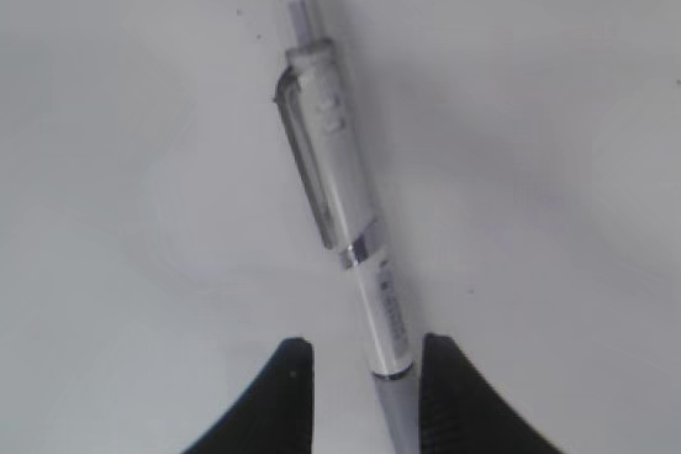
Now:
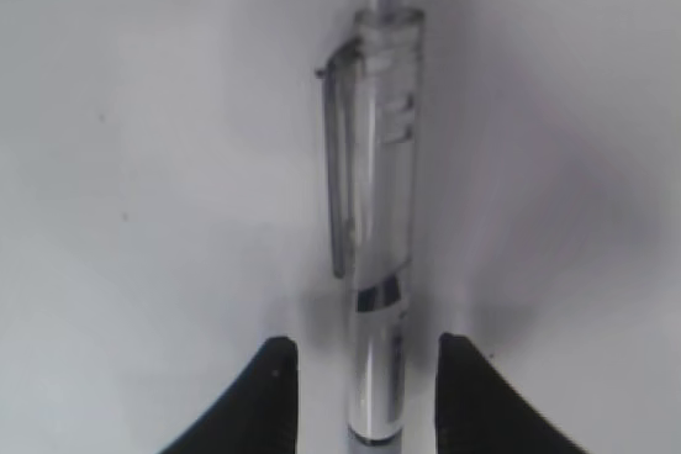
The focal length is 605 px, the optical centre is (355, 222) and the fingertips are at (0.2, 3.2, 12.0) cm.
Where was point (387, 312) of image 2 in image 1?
[368, 264]
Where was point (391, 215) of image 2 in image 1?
[349, 185]
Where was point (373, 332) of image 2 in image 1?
[362, 283]
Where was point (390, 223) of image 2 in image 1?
[350, 192]
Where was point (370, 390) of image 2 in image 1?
[375, 333]
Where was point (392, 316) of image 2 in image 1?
[374, 266]
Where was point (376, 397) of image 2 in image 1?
[382, 338]
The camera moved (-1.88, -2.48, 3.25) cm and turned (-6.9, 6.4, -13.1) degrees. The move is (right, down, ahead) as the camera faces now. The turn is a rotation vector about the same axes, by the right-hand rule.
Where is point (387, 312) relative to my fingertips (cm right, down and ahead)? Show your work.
Match in image 1: (368, 264)
Lens distortion: small
Without the rotation = (368, 264) rotated by (6.9, -6.4, 13.1) degrees = (299, 186)
Shift in y = 186 - 312 = -126 px
Pixels from centre = 186 - 222 = -36 px
Depth = (focal length × move down - pixels from centre × move ahead) / shift = (605 × (-2.48) - (-36) × 3.25) / (-126) = (-1500.4 - (-117)) / (-126) = -1383.4 / (-126) = 11.0 cm
Right of the camera = (x - centre x) × depth / focal length = (387 - 355) × 11.0 / 605 = 0.6 cm
Down from the camera = (y - centre y) × depth / focal length = (312 - 222) × 11.0 / 605 = 1.6 cm
Offset = (right, down, depth) - fingertips = (0.6, 1.6, 11.0) - (0.2, 3.2, 12.0) = (0.4, -1.6, -1.0) cm
Is that point where the fingertips would close? no
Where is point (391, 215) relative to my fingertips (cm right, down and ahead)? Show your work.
Match in image 1: (349, 185)
Lens distortion: small
Without the rotation = (349, 185) rotated by (6.9, -6.4, 13.1) degrees = (298, 103)
Shift in y = 103 - 215 = -112 px
Pixels from centre = 103 - 222 = -119 px
Depth = (focal length × move down - pixels from centre × move ahead) / shift = (605 × (-2.48) - (-119) × 3.25) / (-112) = (-1500.4 - (-386.75)) / (-112) = -1113.65 / (-112) = 9.9 cm
Right of the camera = (x - centre x) × depth / focal length = (391 - 355) × 9.9 / 605 = 0.6 cm
Down from the camera = (y - centre y) × depth / focal length = (215 - 222) × 9.9 / 605 = -0.1 cm
Offset = (right, down, depth) - fingertips = (0.6, -0.1, 9.9) - (0.2, 3.2, 12.0) = (0.4, -3.3, -2.1) cm
Is that point where the fingertips would close? no
